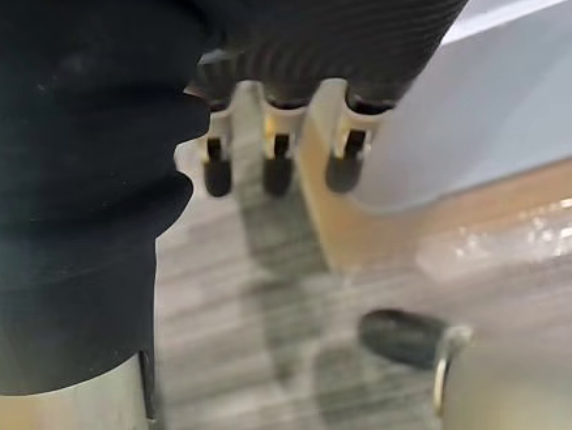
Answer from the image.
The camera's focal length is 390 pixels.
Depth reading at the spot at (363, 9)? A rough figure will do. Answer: about 8 cm
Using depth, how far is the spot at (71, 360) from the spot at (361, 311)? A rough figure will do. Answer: about 53 cm
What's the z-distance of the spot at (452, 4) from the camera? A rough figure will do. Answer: about 8 cm
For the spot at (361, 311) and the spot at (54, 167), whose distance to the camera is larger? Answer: the spot at (361, 311)
